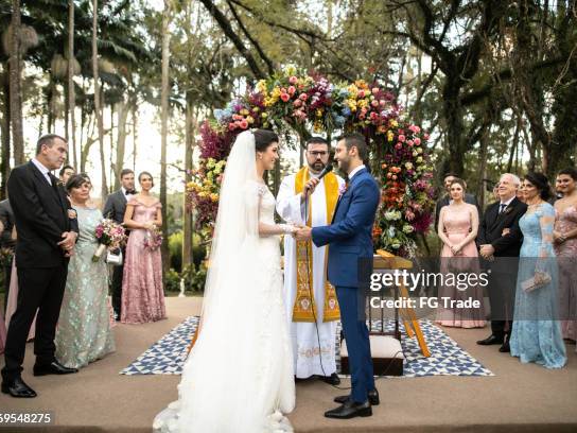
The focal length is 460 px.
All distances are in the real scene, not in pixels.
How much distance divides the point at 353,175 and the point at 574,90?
22.5 feet

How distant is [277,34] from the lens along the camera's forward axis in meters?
10.1

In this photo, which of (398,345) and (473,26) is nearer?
(398,345)

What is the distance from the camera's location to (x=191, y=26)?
42.8 ft

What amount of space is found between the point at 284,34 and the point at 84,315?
24.5 feet

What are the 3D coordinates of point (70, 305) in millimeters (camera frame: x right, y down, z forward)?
(-2300, 935, 4957)

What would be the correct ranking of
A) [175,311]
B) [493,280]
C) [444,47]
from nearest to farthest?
[493,280], [175,311], [444,47]

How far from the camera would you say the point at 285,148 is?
233 inches

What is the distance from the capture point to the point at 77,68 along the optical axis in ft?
65.4

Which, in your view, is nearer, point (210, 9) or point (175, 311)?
point (210, 9)

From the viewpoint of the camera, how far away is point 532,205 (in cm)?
503

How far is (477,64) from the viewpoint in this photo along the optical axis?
971 cm

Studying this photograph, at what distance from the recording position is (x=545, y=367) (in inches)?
191

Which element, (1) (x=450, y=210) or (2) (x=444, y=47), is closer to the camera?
(1) (x=450, y=210)

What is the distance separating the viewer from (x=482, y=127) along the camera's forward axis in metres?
11.4

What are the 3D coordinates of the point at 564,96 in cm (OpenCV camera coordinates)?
(503, -219, 834)

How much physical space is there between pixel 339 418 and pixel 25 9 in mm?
20314

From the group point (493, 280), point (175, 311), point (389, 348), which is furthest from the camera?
point (175, 311)

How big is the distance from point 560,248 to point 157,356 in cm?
496

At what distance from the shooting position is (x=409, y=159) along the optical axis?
5.64 metres

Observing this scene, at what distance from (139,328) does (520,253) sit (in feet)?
16.9

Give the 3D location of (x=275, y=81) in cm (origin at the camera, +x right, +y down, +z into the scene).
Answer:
(-15, -158, 542)

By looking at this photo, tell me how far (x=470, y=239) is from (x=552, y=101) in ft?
14.3
